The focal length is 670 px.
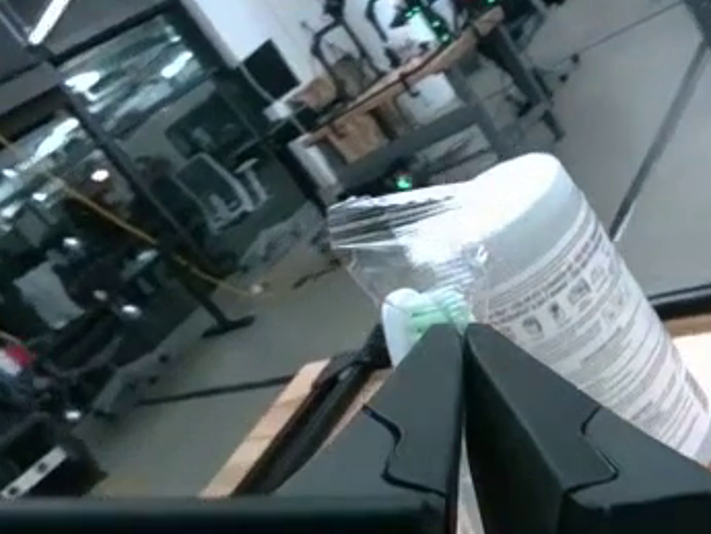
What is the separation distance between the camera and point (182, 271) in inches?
194.75

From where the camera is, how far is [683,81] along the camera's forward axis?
3.321 meters

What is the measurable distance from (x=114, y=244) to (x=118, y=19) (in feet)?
5.339

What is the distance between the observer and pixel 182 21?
200.61 inches

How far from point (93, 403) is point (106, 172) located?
1.571 meters

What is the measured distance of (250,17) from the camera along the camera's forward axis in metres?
4.763

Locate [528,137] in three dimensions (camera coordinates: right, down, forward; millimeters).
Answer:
(1038, -777, 3934)

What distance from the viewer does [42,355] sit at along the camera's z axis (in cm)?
420.5

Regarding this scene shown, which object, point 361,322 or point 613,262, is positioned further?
point 361,322

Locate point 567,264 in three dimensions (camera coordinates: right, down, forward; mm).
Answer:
(115, -1, 356)

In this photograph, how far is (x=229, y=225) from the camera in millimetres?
5104

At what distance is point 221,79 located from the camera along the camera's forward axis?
510.3cm

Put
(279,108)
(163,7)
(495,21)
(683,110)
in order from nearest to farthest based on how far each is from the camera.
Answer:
(683,110)
(495,21)
(279,108)
(163,7)

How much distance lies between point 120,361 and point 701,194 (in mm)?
3831

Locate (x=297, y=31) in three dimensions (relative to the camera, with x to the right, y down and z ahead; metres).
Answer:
(-0.401, -1.664, 4.747)

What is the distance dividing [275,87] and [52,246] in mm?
1803

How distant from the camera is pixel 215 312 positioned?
4924 millimetres

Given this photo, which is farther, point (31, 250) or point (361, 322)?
point (31, 250)

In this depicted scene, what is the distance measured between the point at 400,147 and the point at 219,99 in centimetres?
203.9

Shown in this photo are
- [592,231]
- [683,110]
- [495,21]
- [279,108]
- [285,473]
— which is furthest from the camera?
[279,108]

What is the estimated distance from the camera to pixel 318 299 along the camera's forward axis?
13.562 feet

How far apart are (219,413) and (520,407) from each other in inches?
145.07

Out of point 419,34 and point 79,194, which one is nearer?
point 419,34
